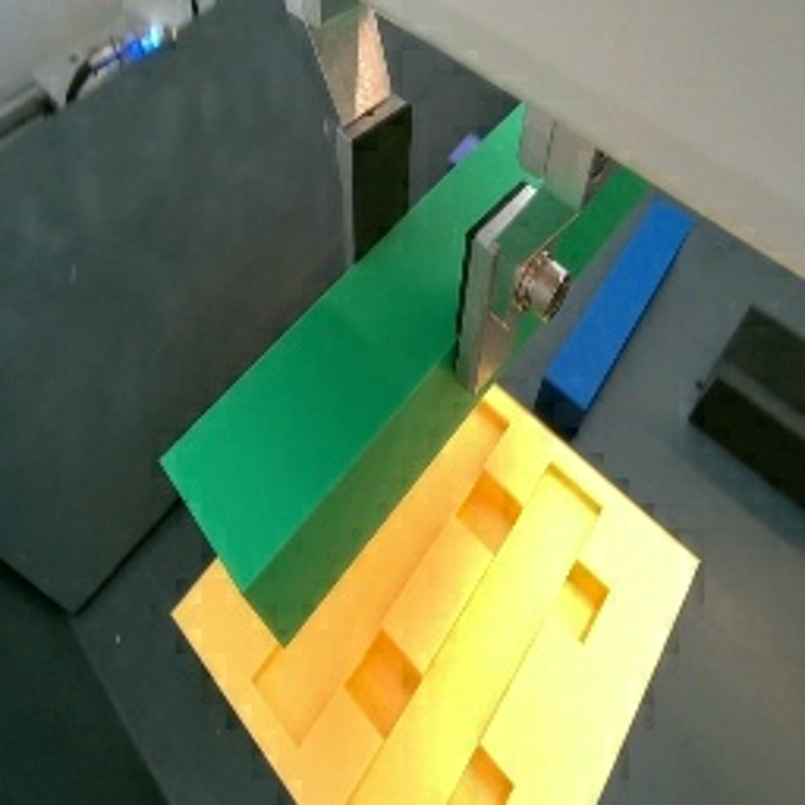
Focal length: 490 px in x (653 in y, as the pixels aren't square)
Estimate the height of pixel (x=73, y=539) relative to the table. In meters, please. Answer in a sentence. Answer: It's 0.031 m up.
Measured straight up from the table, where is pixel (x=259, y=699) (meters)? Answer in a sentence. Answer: Its height is 0.053 m.
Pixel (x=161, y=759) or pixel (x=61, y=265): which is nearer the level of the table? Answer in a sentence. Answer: It's pixel (x=161, y=759).
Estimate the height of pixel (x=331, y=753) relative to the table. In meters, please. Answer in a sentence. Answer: Its height is 0.053 m.
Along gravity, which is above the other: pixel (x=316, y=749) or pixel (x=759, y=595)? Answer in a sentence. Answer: Pixel (x=316, y=749) is higher.
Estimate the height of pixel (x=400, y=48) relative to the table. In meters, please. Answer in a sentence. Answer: Its height is 0.093 m.
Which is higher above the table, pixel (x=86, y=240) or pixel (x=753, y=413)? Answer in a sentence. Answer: Pixel (x=86, y=240) is higher.
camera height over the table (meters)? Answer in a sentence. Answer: The camera is at 0.349 m.
